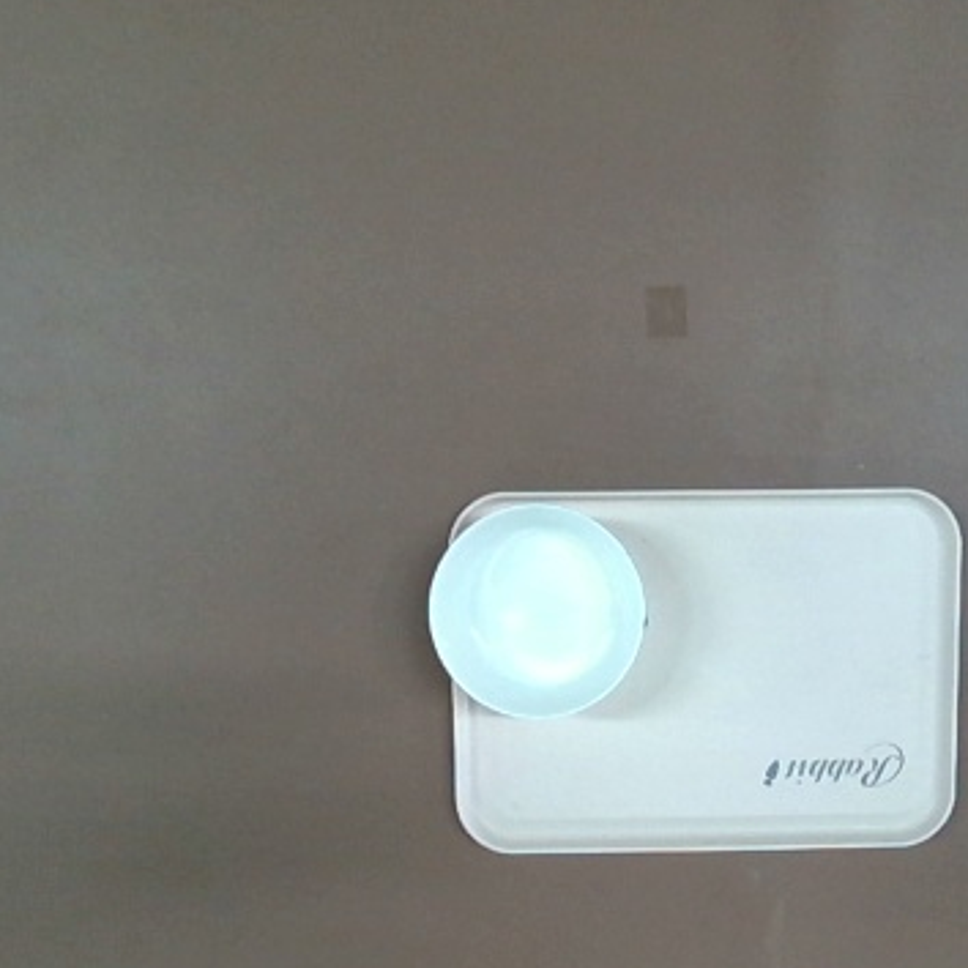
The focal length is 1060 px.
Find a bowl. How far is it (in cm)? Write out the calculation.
Pixel: (537, 592)
Opposite edges: (430, 611), (643, 611)
Span in the image = 643 - 430 = 213 px
Physical span ≈ 11.9 cm
Distance from the camera = focal length · physical span / span in the image = 1060 · 11.9 / 213 = 59.2 cm
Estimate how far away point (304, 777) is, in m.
0.648
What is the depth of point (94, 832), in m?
0.649
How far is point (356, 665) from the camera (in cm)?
64.2
